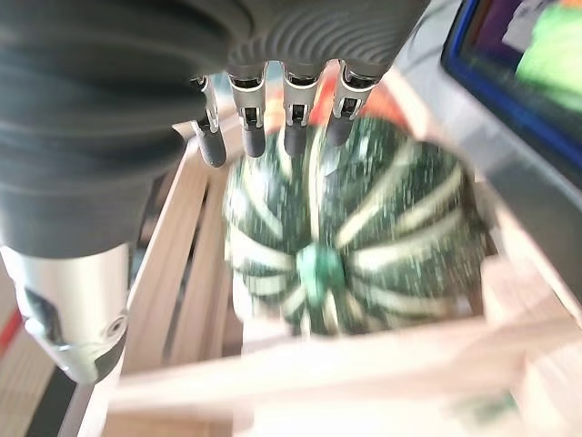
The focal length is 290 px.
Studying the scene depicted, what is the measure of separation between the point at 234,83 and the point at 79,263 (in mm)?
102

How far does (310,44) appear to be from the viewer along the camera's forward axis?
0.066m

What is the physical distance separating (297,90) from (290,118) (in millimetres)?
25

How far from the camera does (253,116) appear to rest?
15.2 centimetres

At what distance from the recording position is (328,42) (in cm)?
6.7

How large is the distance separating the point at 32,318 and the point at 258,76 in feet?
0.370

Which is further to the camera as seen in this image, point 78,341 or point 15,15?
point 78,341

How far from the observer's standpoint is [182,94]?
0.050m

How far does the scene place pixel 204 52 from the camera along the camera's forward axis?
1.93 inches

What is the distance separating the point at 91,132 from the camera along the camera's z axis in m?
0.039

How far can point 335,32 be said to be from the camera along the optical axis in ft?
0.212

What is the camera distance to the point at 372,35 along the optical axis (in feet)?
0.224

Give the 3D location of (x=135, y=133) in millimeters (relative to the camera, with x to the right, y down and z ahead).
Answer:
(-22, -15, 45)

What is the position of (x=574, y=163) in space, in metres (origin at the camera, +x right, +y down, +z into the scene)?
(0.314, -0.073, 0.299)

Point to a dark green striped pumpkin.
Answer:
(345, 246)

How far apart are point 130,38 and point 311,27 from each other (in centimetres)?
4.1

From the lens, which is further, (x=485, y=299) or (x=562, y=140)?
(x=562, y=140)

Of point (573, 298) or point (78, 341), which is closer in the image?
point (78, 341)
